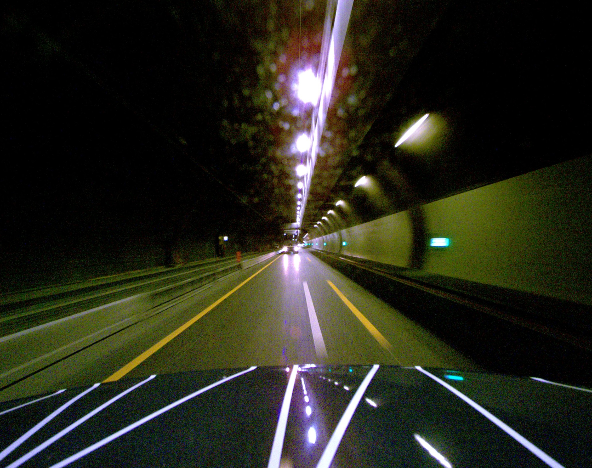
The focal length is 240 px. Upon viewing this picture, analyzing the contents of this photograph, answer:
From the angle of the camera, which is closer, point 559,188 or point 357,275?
point 559,188

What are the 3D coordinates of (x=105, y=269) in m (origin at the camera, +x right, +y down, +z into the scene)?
(-10.74, 1.99, 13.38)

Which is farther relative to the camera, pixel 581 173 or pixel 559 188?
pixel 559 188

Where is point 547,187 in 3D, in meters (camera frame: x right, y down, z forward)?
(5.76, -1.04, 5.50)

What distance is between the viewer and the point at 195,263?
2342cm

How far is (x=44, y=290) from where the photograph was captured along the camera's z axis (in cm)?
970

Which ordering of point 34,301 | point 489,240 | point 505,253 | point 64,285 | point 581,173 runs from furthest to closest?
point 64,285 > point 34,301 > point 489,240 > point 505,253 > point 581,173

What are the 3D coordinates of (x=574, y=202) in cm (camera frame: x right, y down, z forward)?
(587, -66, 503)

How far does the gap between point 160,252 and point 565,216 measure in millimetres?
21690

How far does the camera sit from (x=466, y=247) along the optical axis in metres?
8.28

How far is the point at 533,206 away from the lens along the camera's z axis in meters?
5.86

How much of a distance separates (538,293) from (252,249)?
54.6m

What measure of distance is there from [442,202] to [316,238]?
62123 millimetres

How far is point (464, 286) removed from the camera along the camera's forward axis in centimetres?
797

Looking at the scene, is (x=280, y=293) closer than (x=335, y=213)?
Yes

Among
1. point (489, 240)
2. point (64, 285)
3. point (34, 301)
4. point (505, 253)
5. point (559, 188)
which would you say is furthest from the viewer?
point (64, 285)

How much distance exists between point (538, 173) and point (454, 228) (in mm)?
3498

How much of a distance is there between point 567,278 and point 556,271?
259 mm

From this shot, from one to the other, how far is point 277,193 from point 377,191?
17.4m

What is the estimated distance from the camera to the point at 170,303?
715 cm

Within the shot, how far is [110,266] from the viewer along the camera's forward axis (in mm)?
13779

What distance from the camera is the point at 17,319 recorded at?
5.99 m

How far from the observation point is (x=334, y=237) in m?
37.0
